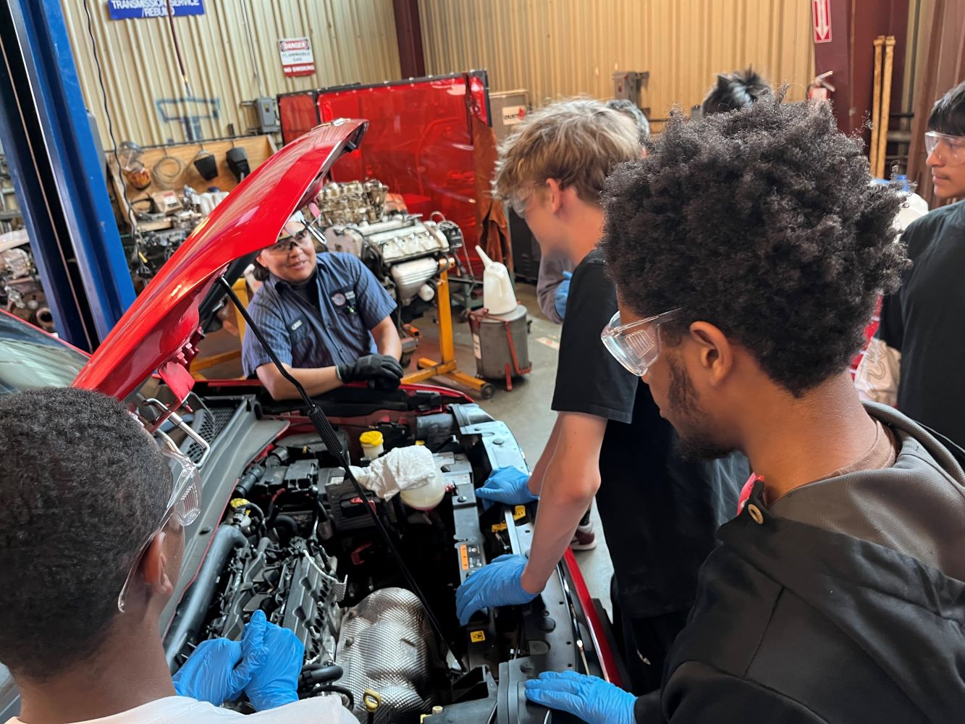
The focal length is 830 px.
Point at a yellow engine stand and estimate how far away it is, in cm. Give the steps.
Location: (447, 350)
Edge pixels: (439, 275), (452, 381)
Size in the image = sqrt((452 - 439)**2 + (381 - 275)**2) = 107 px
Real size ~ 52.9 cm
Distance = focal length * real size / size in the image = 830 * 52.9 / 107 = 410.3 cm
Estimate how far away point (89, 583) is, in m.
0.960
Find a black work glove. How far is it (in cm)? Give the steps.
Location: (373, 371)
Edge pixels: (336, 369), (402, 373)
Size in the image = sqrt((402 - 336)**2 + (373 - 369)**2) = 66 px
Real size ~ 18.9 cm
Distance = focal length * real size / size in the image = 830 * 18.9 / 66 = 237.7 cm
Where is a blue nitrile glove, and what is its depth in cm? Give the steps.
Location: (277, 669)
Edge pixels: (269, 708), (284, 628)
Size in the image = sqrt((284 - 269)**2 + (708 - 628)**2) = 81 px
Real size ~ 13.3 cm
Distance = focal length * real size / size in the image = 830 * 13.3 / 81 = 136.3 cm
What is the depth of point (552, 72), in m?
5.717
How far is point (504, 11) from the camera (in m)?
5.949
